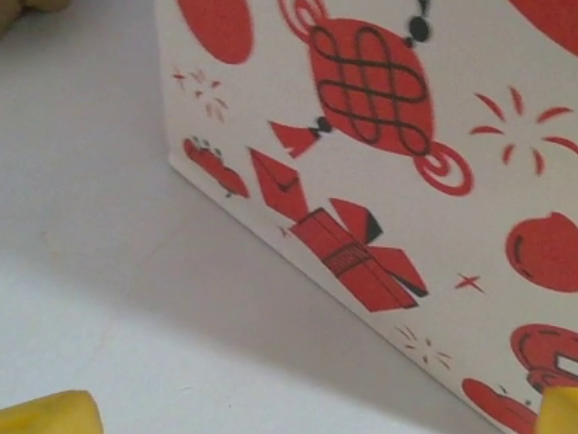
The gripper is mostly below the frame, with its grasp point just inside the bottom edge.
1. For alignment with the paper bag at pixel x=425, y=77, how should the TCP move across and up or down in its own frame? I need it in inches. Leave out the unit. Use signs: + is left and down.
-0.9, -1.7
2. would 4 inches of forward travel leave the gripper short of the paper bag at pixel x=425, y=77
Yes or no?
No
